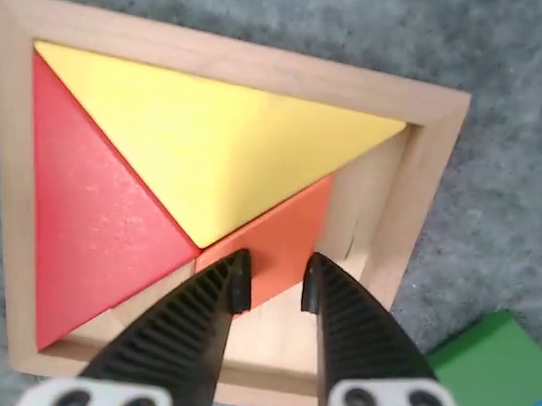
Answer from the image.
I want to know how far the spot at pixel (202, 72) is from the camera.
Answer: In camera coordinates, the spot at pixel (202, 72) has a depth of 10 cm.
how far is it the spot at pixel (449, 110) to the spot at pixel (51, 310)
Answer: From the spot at pixel (449, 110) to the spot at pixel (51, 310) it is 13 cm.
20 cm: is the spot at pixel (445, 51) farther than that from the camera?
Answer: no
The spot at pixel (73, 58): less than 20 cm from camera?
Answer: yes
What distance separates the spot at pixel (176, 228) from the camera?
Answer: The z-distance from the camera to the spot at pixel (176, 228) is 12 cm.
Depth comparison between the spot at pixel (51, 310) and the spot at pixel (221, 332): which is farther?
Answer: Comparing the spot at pixel (221, 332) and the spot at pixel (51, 310), the more distant object is the spot at pixel (51, 310).
Give an estimate of the distance between the spot at pixel (221, 332) and the spot at pixel (445, 51).
Answer: The spot at pixel (445, 51) lies at a distance from the spot at pixel (221, 332) of about 9 cm.
If you stretched a string from the spot at pixel (176, 228) straight to the spot at pixel (202, 72), how long would it be?
Answer: A straight line from the spot at pixel (176, 228) to the spot at pixel (202, 72) would be 5 cm long.
